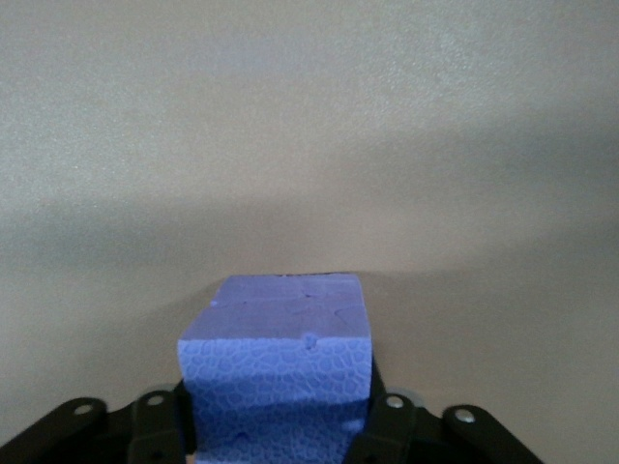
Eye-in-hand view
Q1. Along the viewing direction, how far away is the purple cube near column 278, row 373? [cm]
A1. Roughly 11.1 centimeters.

Q2. What's the distance to pixel column 557, row 266 from the camera position? [cm]
A2. Estimated at 16.8 centimeters.

Q3. For pixel column 150, row 26 and pixel column 496, row 382, whose distance to the camera is larger?
A3. Pixel column 496, row 382 is more distant.

